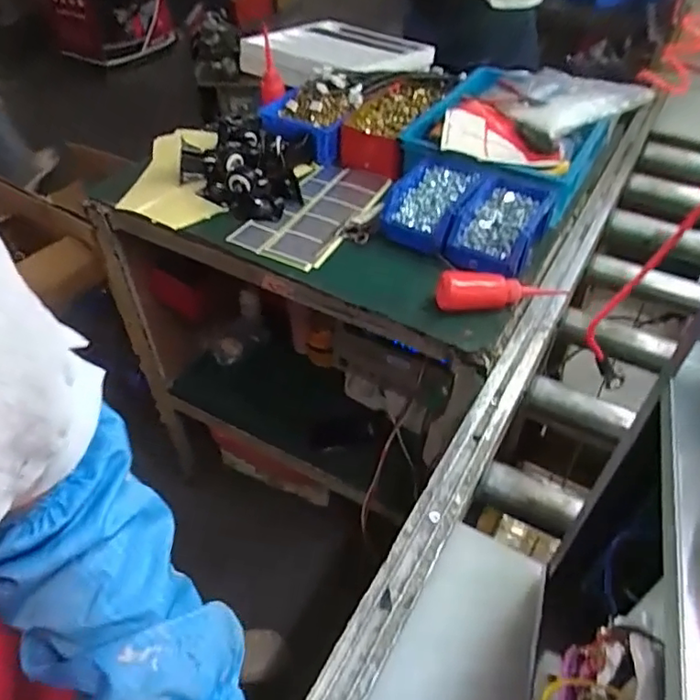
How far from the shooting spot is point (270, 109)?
3.351 ft

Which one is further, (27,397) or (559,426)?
(559,426)

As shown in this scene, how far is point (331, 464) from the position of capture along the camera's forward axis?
1083 mm

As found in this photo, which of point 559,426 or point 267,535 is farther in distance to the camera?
point 267,535

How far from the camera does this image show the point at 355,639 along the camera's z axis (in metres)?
0.494

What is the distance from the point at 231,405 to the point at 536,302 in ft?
2.317

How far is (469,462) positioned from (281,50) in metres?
0.952

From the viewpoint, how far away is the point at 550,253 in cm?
86.3

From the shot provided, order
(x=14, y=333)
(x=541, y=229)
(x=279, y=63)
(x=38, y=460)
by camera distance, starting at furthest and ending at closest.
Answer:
(x=279, y=63)
(x=541, y=229)
(x=38, y=460)
(x=14, y=333)

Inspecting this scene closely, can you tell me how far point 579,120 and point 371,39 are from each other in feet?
1.595

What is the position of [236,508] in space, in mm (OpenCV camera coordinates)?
(-316, 444, 1620)

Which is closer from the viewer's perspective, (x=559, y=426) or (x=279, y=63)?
(x=559, y=426)

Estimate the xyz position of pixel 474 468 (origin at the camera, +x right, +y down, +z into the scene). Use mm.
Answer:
(131, 125, 613)

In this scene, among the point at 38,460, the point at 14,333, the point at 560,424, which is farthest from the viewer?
the point at 560,424

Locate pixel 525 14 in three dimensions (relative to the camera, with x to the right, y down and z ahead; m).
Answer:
(0.425, -0.813, 1.405)

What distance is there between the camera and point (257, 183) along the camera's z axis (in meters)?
0.910

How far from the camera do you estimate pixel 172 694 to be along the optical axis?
0.311m

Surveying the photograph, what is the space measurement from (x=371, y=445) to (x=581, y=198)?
56.3cm

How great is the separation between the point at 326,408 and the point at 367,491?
23.5 cm

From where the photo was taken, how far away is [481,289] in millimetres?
736

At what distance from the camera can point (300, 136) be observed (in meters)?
0.996

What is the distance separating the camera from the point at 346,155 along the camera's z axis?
0.980m

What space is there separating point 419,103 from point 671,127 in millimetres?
612
